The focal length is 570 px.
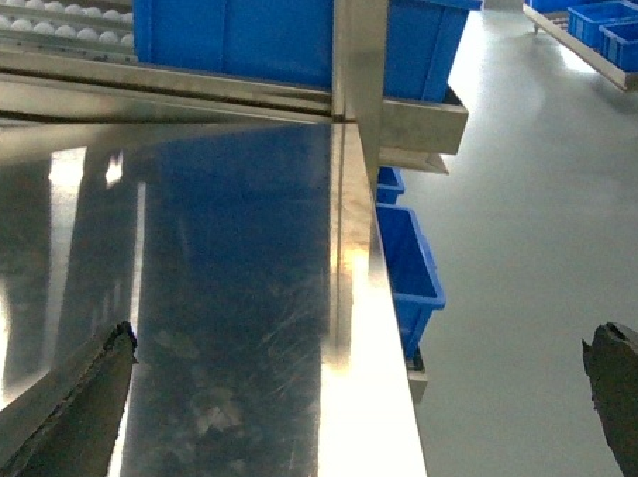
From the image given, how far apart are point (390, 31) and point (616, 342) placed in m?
0.738

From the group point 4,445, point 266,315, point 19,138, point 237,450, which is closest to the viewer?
point 4,445

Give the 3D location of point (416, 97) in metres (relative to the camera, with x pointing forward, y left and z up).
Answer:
(0.819, -0.142, 0.206)

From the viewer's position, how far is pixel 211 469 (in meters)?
0.314

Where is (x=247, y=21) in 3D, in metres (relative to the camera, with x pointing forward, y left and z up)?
(0.762, 0.099, 0.300)

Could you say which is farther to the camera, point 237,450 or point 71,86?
point 71,86

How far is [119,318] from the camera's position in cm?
41.5

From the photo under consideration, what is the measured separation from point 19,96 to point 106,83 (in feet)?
0.366

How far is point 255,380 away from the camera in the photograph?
368mm

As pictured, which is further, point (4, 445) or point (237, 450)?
point (237, 450)

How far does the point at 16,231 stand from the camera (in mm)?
505

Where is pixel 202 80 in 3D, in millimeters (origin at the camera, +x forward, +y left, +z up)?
(755, 159, 215)

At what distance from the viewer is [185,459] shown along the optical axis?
1.044 feet

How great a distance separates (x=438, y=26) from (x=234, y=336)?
55.6cm

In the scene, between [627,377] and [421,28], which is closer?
[627,377]

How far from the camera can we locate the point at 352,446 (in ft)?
1.078

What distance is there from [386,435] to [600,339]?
257 mm

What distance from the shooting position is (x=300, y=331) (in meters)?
0.408

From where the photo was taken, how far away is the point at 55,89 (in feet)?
2.359

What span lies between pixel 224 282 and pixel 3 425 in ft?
1.245

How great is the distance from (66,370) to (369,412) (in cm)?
28.3

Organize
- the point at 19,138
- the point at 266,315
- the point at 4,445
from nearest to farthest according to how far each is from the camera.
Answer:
the point at 4,445 → the point at 266,315 → the point at 19,138

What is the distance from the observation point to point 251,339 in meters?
0.399
